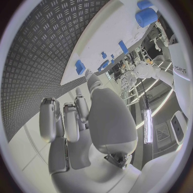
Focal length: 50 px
Compared to 0.01 metres, is the peg at column 80, row 66 wider? Yes.
How far into the scene is the peg at column 80, row 66, counting from the camera? Reply in plain English. The distance between the lens and the peg at column 80, row 66 is 0.122 metres.
